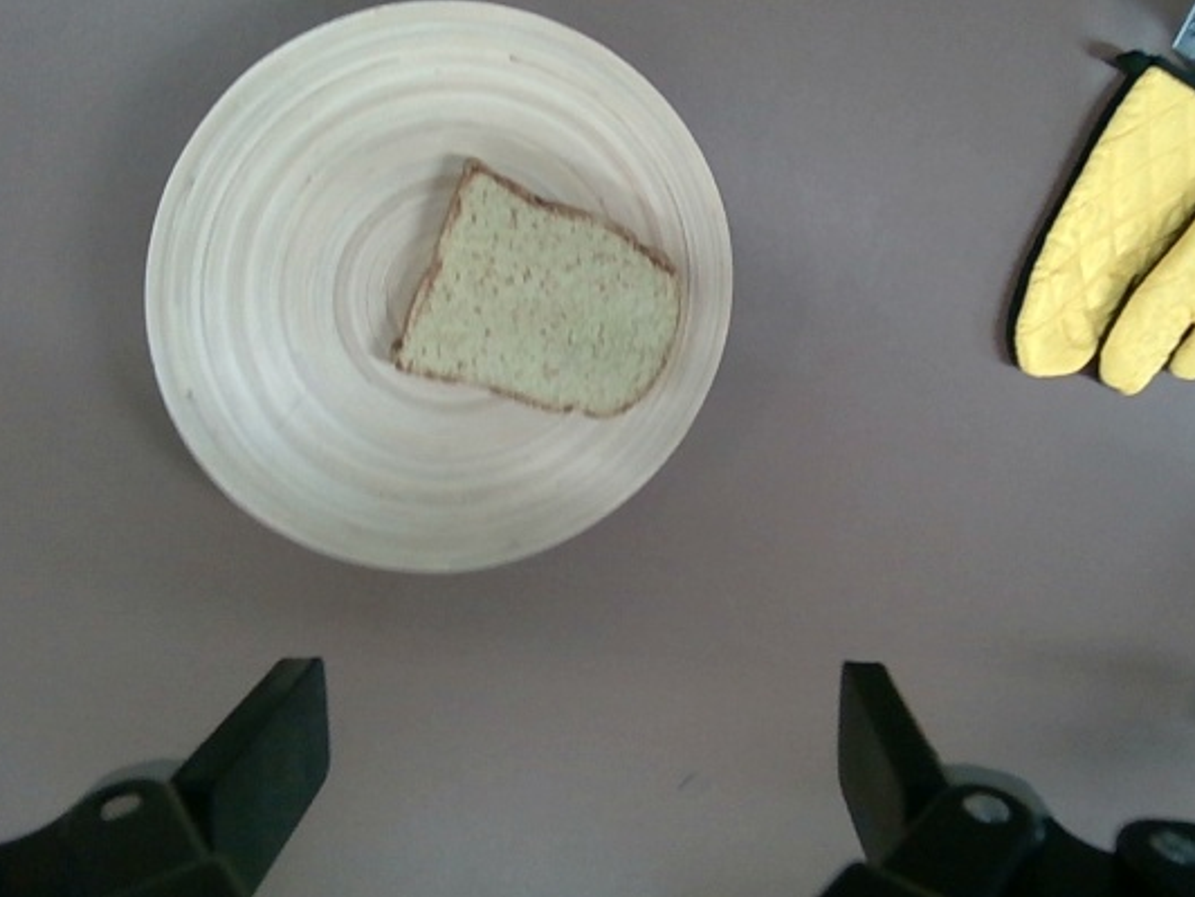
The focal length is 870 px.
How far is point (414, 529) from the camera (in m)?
0.51
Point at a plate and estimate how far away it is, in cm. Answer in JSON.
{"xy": [272, 194], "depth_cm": 41.6}
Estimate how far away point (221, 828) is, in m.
0.11
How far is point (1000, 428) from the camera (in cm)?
68.2
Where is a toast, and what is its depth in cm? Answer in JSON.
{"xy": [542, 293], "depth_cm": 47.4}
